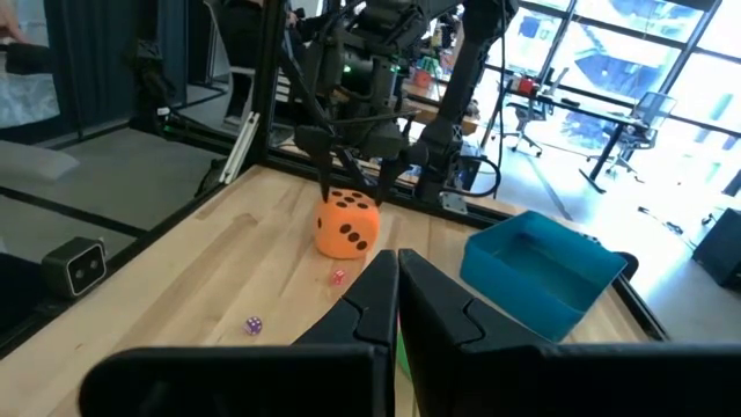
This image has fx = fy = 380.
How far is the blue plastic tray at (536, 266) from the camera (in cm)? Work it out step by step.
Physical size ≈ 20.9 cm
Opposite edges: (488, 228), (590, 304)
Apparent size = √((590 − 488)² + (304 − 228)²) = 127 px
Distance = focal length × physical size / apparent size = 380 × 20.9 / 127 = 62.5 cm
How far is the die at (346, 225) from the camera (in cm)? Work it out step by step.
Physical size ≈ 10.2 cm
Opposite edges: (346, 190), (346, 258)
Apparent size = 258 − 190 = 68 px
Distance = focal length × physical size / apparent size = 380 × 10.2 / 68 = 57.0 cm
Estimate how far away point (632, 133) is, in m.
4.16
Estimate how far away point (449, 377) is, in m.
0.07
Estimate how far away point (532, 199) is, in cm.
348.1
